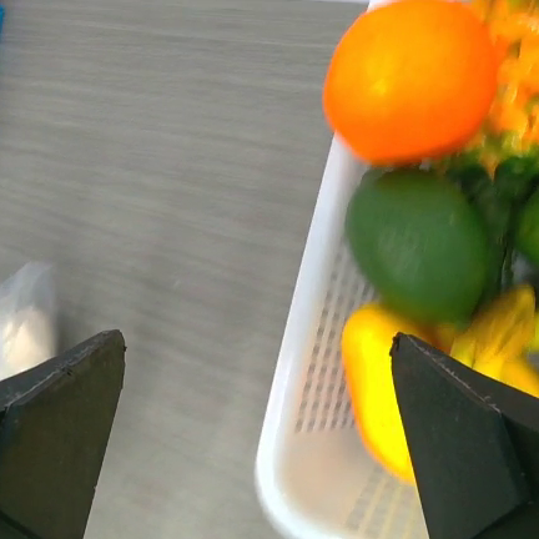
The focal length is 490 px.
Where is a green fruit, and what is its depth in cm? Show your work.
Pixel: (421, 243)
Endpoints: (415, 170), (421, 320)
Size in the image = √((421 - 415)² + (320 - 170)²) = 150 px
Actual size ≈ 7.3 cm
Distance from the camera = focal length × actual size / size in the image = 490 × 7.3 / 150 = 23.8 cm
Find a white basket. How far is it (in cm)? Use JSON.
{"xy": [300, 399], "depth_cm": 25.9}
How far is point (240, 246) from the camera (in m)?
0.395
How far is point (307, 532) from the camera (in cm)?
24.0
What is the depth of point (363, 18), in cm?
21.2
